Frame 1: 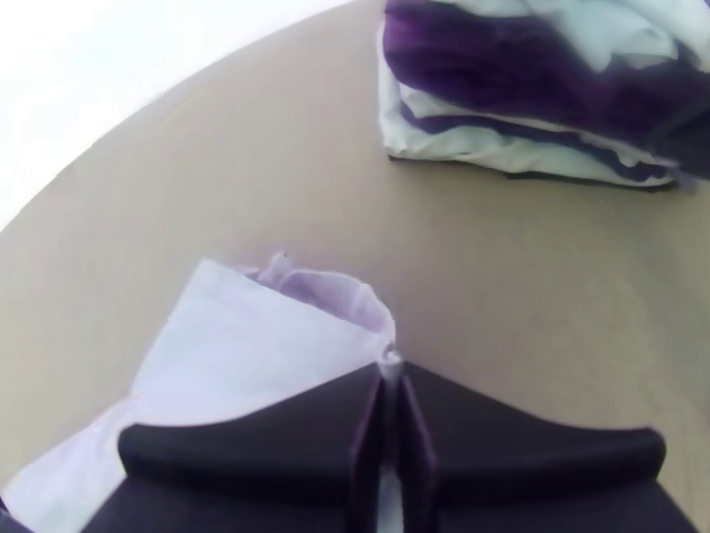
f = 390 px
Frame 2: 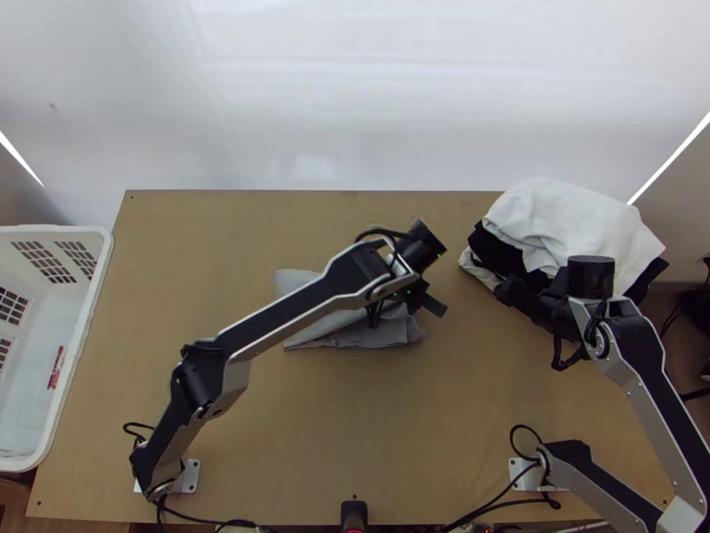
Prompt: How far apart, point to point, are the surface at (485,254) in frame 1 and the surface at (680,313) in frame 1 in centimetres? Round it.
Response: Approx. 20 cm

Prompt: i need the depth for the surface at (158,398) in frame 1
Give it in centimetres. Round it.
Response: Approx. 23 cm

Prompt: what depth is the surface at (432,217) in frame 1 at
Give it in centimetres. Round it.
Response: Approx. 29 cm

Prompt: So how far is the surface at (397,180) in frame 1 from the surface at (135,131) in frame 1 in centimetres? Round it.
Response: Approx. 27 cm

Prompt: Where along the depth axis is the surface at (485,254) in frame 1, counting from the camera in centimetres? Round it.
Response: Approx. 28 cm

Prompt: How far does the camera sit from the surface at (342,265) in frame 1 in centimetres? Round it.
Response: Approx. 28 cm

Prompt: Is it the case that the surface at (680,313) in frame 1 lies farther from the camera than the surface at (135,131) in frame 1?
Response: No

